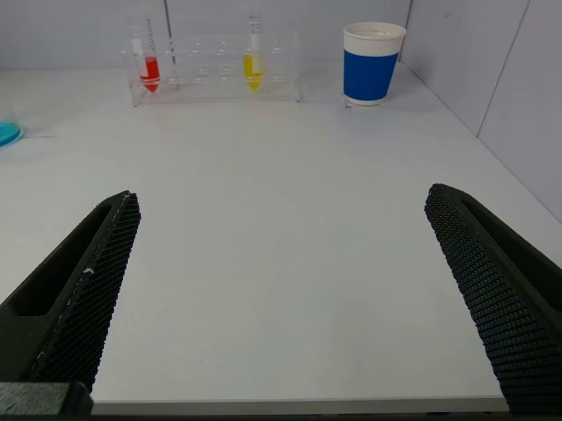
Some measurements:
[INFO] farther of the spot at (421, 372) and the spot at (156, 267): The spot at (156, 267).
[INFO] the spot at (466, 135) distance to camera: 46.4 cm.
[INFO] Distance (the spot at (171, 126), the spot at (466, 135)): 35.7 cm.
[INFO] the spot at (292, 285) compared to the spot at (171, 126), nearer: The spot at (292, 285).
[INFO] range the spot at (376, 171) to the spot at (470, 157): 11.1 cm.
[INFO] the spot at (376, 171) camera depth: 39.7 cm.
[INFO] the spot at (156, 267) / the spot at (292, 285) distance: 10.4 cm.
